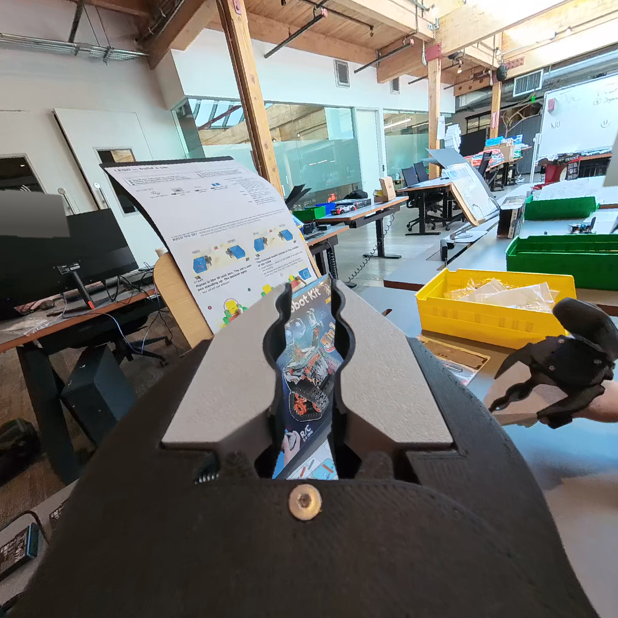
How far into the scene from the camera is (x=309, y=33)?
471.2 cm

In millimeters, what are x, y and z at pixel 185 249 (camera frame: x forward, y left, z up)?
(471, 208, 101)

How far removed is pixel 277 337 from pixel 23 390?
10.744ft

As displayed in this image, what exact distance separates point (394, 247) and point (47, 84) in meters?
4.648

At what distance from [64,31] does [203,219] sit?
4673mm

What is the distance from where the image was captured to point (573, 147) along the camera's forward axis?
2.813 meters

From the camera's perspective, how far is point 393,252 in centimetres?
393.6

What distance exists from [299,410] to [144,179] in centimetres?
49.4

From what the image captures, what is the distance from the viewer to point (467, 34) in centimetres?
488.0

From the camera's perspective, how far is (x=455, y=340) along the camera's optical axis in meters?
0.657

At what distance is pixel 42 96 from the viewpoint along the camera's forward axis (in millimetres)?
3158

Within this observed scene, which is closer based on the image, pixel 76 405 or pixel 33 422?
pixel 76 405

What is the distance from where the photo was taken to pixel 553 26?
4.752 meters

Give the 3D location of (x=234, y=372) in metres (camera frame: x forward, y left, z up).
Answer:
(0.082, 0.022, -0.019)

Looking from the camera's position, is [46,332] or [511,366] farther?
[46,332]

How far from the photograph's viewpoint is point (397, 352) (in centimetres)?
8.8

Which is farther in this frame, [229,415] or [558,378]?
[558,378]

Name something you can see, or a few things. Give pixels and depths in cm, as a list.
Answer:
- blue kit box [306, 354]: 49.1 cm
- wooden stand [176, 297]: 45.6 cm
